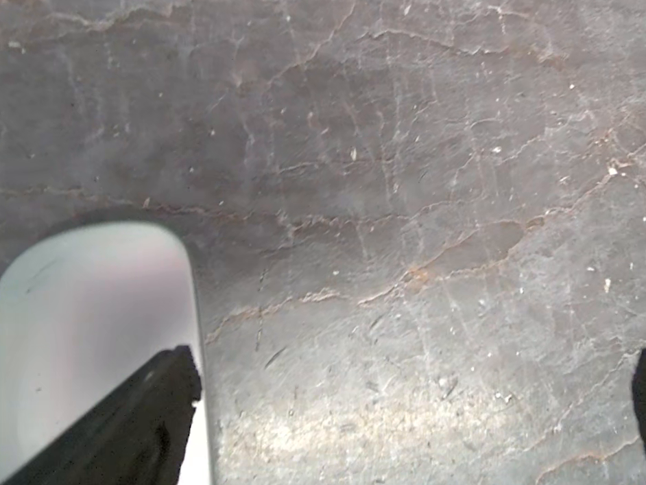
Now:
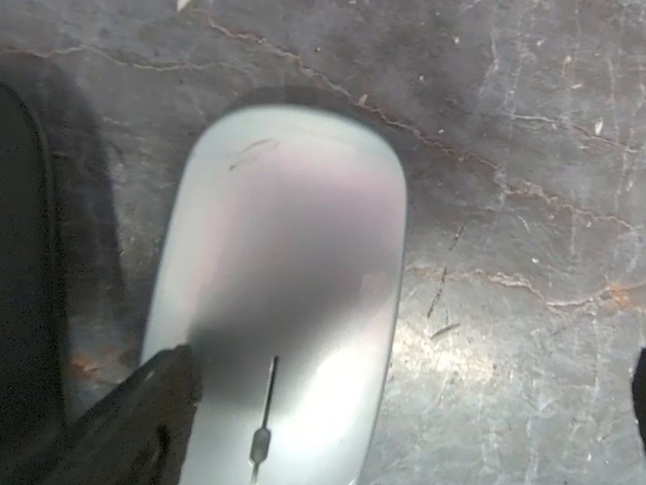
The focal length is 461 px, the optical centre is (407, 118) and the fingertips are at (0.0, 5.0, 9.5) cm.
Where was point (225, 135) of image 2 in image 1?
[19, 269]
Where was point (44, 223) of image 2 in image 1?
out of view
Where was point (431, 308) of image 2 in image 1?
[258, 343]
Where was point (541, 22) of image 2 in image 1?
[278, 96]
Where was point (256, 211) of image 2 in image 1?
[57, 320]
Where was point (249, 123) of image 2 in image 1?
[39, 253]
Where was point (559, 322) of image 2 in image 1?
[374, 313]
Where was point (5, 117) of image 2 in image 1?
out of view
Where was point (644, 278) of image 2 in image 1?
[435, 253]
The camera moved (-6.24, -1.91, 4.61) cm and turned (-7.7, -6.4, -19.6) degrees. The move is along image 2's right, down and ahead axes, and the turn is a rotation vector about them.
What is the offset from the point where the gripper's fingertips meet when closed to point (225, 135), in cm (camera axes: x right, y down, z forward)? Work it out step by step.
Match in image 1: (19, 269)
Lens distortion: small
Corrected for the turn = (19, 269) rotated by (7.7, 6.4, 19.6) degrees = (89, 79)
Parallax in x = 89 - 225 = -136 px
Pixels from centre = 89 - 407 = -318 px
Depth = (focal length * move right - pixels from centre * move ahead) / parallax = (461 * (-6.24) - (-318) * 4.61) / (-136) = (-2876.64 - (-1465.98)) / (-136) = -1410.66 / (-136) = 10.4 cm
Right of the camera = (x - centre x) * depth / focal length = (225 - 407) * 10.4 / 461 = -4.1 cm
Down from the camera = (y - centre y) * depth / focal length = (135 - 118) * 10.4 / 461 = 0.4 cm
From the fingertips = (right, down, depth) - fingertips = (-4.1, 0.4, 10.4) - (0.0, 5.0, 9.5) = (-4.1, -4.6, 0.9) cm
If I closed now, would that point be between the fingertips? no
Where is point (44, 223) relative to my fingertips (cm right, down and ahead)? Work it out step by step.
Match in image 1: out of view, so can't triangulate
Depth ~ 9.4 cm
Right of the camera = (x - centre x) * depth / focal length = (44 - 407) * 9.4 / 461 = -7.4 cm
Down from the camera = (y - centre y) * depth / focal length = (223 - 118) * 9.4 / 461 = 2.1 cm
From the fingertips = (right, down, depth) - fingertips = (-7.4, 2.1, 9.4) - (0.0, 5.0, 9.5) = (-7.4, -2.9, -0.1) cm
If I closed now, would that point be between the fingertips? no
